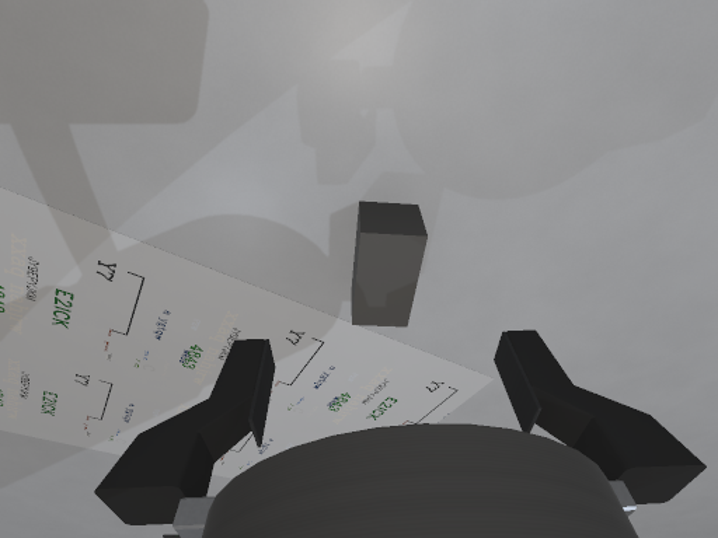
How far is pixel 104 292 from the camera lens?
0.19 metres

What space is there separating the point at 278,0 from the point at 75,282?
0.518ft

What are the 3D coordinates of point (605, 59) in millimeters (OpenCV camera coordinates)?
(83, -71, 127)

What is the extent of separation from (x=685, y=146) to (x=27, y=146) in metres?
0.25

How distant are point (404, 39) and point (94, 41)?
10.0 centimetres

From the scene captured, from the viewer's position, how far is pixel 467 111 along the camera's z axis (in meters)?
0.14

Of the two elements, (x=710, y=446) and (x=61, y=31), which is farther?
(x=710, y=446)

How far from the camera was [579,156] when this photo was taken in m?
0.15

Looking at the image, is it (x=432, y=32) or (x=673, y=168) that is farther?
(x=673, y=168)

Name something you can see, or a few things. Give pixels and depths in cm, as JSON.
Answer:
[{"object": "block", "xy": [386, 262], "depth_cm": 14.8}]

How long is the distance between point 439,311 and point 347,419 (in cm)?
11.5

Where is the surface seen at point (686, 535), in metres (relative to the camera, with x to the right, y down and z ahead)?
(0.373, 0.304, 0.428)

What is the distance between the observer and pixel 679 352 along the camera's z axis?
0.738 feet

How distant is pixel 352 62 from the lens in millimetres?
126

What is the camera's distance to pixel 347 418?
26.1 centimetres

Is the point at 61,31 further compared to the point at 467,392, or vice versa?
the point at 467,392

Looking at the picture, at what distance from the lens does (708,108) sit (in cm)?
13.8

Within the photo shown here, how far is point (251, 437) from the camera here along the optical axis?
0.901 feet
